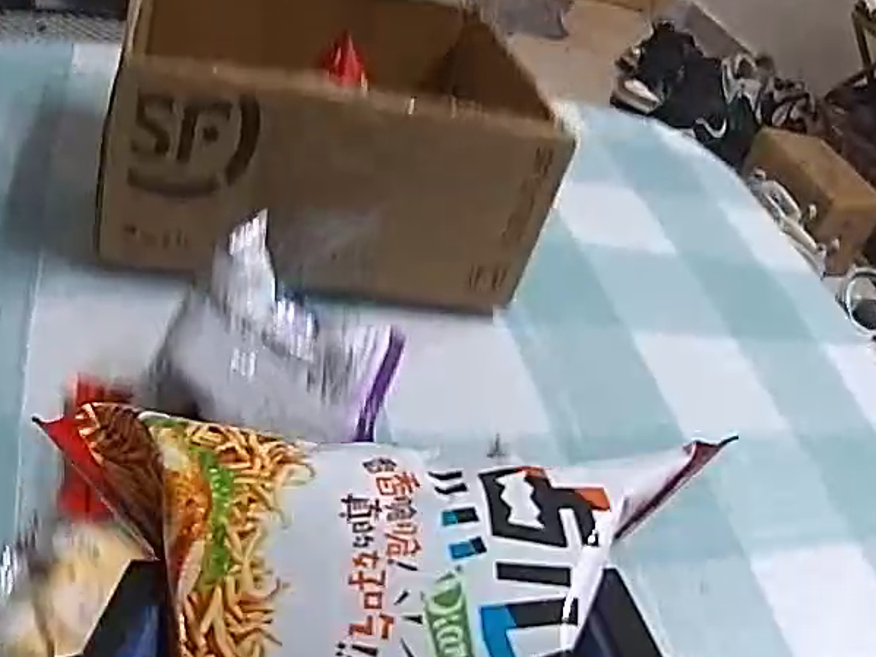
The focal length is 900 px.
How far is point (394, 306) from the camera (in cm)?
51.6
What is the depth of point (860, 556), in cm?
45.3
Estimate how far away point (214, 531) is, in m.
0.112
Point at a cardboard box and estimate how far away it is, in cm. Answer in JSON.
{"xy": [411, 185], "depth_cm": 47.0}
